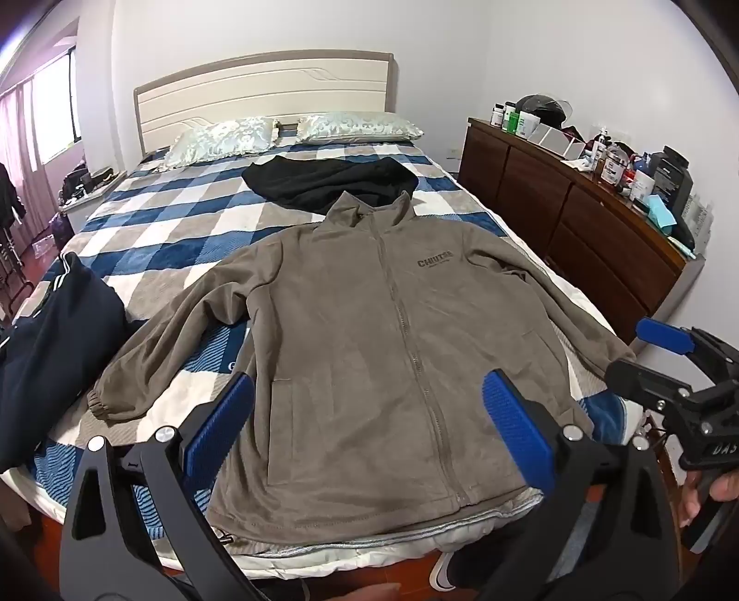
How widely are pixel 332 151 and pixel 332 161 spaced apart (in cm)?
44.5

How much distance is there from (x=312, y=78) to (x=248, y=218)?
1.312 m

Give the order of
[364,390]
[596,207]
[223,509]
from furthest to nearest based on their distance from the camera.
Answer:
[596,207] → [364,390] → [223,509]

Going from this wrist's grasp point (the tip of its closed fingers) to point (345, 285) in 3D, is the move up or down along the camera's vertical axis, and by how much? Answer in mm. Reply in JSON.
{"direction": "up", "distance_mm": 64}

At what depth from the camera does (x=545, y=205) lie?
920mm

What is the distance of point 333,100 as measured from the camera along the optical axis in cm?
151.4

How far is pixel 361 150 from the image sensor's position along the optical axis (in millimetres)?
1318

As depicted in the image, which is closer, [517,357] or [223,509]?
[223,509]

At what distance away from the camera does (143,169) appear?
1196mm

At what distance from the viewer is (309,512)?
0.244 metres

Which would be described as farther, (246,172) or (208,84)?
(208,84)

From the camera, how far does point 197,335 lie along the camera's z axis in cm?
41.4

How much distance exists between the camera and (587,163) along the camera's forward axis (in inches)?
30.16

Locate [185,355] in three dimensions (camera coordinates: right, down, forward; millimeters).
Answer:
(-299, 90, 390)

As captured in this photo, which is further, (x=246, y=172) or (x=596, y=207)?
(x=246, y=172)

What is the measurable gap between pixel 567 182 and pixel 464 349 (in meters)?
0.832

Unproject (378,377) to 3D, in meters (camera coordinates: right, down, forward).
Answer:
(0.014, 0.109, 0.390)

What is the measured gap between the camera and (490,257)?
60.3 centimetres

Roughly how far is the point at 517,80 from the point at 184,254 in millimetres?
2100

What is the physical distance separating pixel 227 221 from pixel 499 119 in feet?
4.324

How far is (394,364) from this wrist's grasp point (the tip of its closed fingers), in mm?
288

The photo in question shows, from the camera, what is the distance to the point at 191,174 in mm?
1138

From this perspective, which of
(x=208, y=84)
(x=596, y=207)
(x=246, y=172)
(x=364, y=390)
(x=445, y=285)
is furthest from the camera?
(x=208, y=84)

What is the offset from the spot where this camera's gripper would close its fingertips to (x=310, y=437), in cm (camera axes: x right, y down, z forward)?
(-7.4, 13.7, 19.3)

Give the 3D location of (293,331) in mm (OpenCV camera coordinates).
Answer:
(-120, 50, 445)

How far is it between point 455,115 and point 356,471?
2323 mm

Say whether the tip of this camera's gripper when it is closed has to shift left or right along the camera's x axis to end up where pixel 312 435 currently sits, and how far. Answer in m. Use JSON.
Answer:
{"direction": "left", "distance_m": 0.071}
